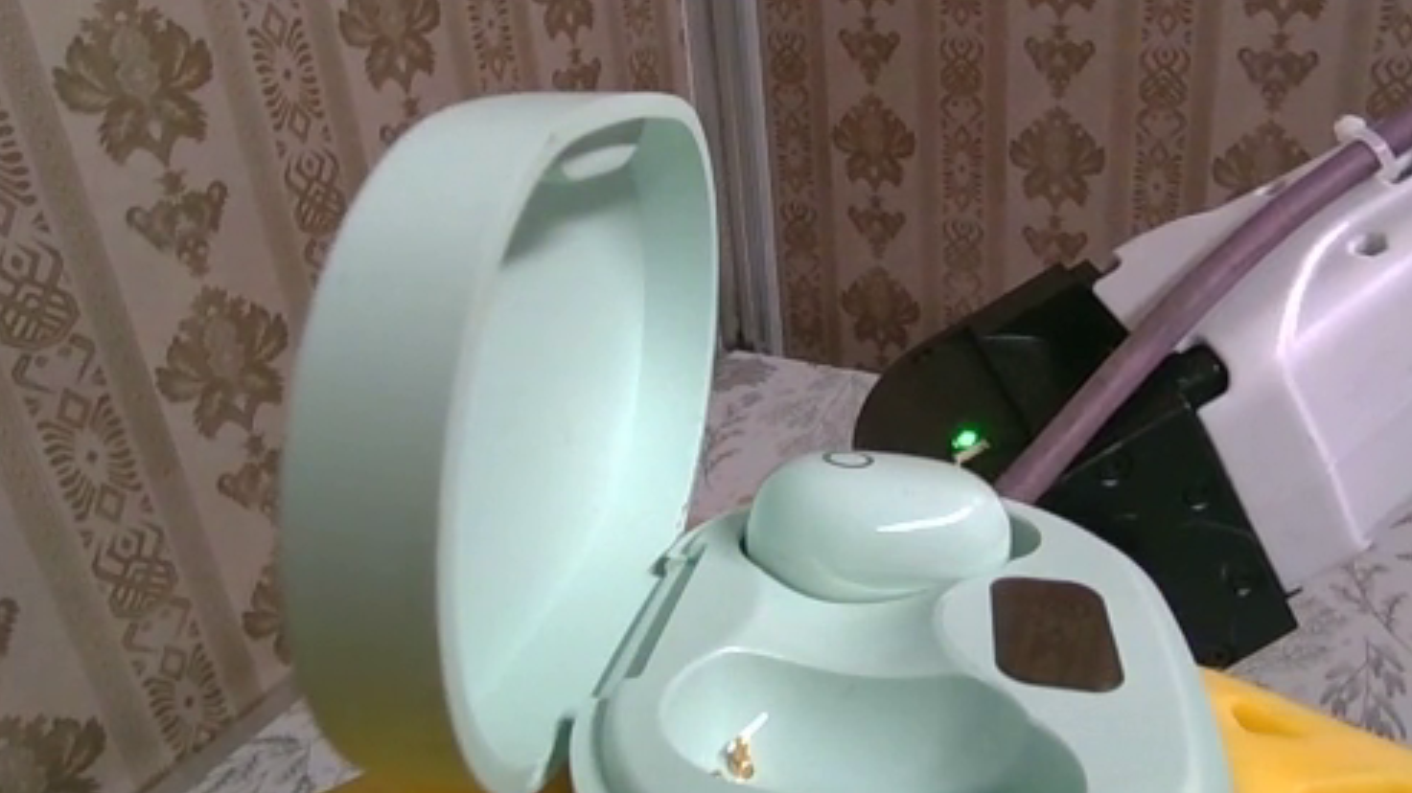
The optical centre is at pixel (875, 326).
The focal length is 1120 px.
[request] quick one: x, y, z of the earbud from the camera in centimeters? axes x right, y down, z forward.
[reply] (-0.1, 1.5, 8.1)
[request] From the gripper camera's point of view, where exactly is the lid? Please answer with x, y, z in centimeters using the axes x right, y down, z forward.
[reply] (-2.5, 0.2, 7.5)
